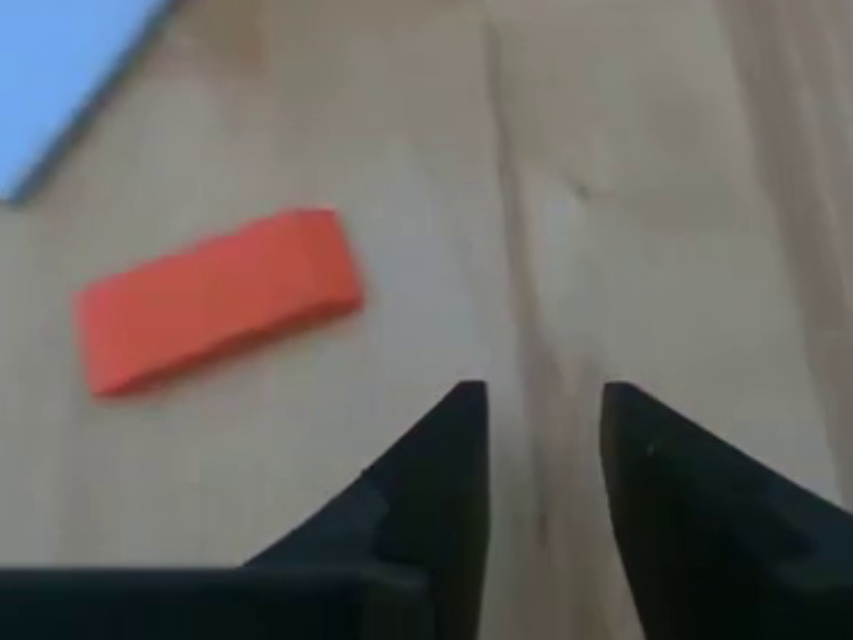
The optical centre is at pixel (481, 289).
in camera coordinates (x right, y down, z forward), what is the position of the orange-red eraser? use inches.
(-1.7, 0.0, 5.1)

